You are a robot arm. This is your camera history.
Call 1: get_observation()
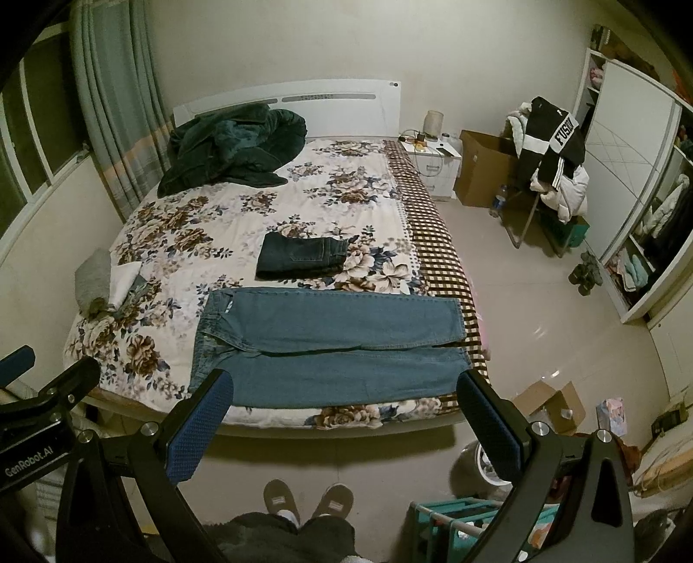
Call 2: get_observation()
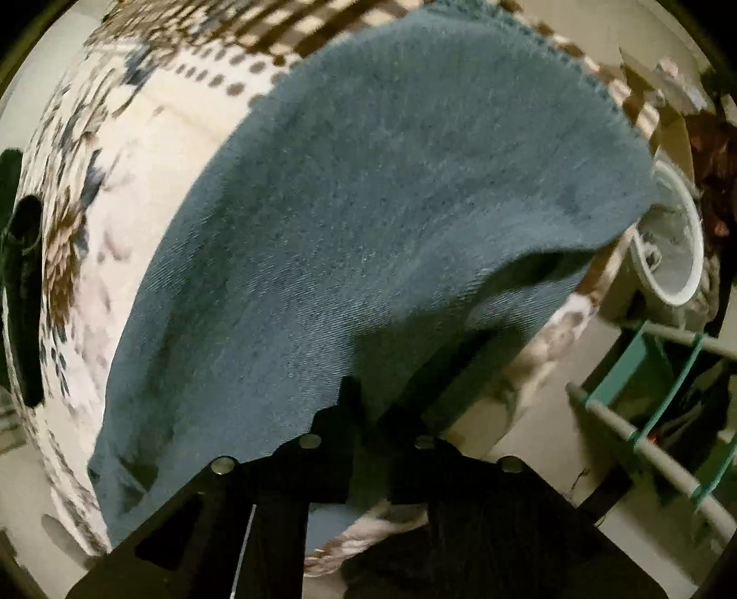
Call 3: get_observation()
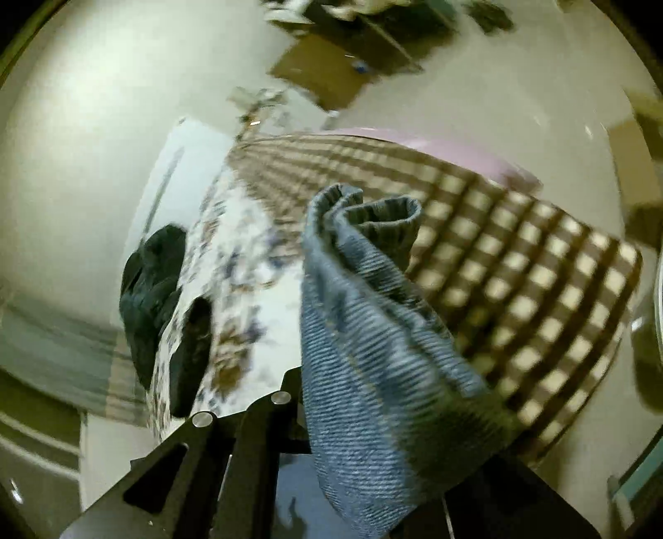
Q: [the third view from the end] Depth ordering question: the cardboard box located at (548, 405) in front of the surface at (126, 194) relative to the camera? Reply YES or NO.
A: YES
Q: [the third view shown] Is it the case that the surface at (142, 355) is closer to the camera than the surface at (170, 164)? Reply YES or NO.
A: YES
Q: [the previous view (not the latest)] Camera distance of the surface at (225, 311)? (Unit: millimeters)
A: approximately 126 mm
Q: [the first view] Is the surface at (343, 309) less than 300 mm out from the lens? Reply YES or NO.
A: NO
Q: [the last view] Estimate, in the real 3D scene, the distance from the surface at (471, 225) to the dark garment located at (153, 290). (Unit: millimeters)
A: approximately 1356 mm
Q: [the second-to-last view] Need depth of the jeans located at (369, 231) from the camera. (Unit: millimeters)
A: approximately 113 mm
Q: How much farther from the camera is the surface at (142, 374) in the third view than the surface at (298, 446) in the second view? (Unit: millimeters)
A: 1085 mm
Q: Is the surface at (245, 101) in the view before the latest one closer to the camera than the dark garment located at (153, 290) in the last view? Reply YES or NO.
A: YES
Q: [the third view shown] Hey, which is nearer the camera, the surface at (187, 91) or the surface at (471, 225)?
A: the surface at (471, 225)
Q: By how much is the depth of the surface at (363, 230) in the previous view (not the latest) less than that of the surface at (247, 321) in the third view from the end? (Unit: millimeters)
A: 627 mm
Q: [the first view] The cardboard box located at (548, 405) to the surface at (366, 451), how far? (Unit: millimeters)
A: approximately 939 mm
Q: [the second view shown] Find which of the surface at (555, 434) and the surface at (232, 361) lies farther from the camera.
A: the surface at (555, 434)
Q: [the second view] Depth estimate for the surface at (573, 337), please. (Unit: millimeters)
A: approximately 129 mm
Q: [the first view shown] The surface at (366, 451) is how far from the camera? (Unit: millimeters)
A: approximately 957 mm
